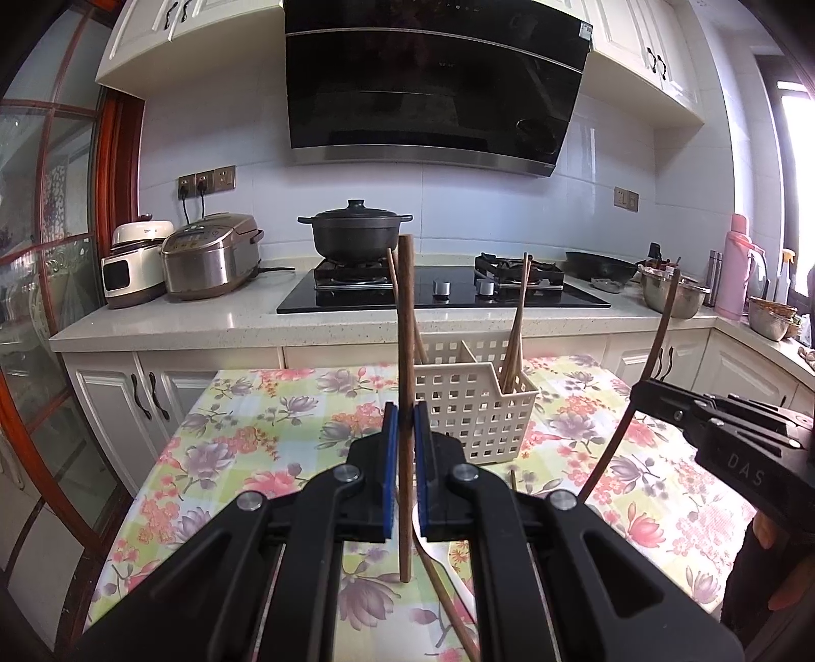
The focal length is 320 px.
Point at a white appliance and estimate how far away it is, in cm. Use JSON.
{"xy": [140, 265], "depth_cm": 66.0}
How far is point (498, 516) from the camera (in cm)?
6.3
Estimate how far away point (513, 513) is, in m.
0.063
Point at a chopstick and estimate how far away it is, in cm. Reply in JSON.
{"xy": [626, 419], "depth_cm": 15.3}
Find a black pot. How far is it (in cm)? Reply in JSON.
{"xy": [352, 235], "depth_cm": 70.7}
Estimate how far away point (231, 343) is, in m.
0.529
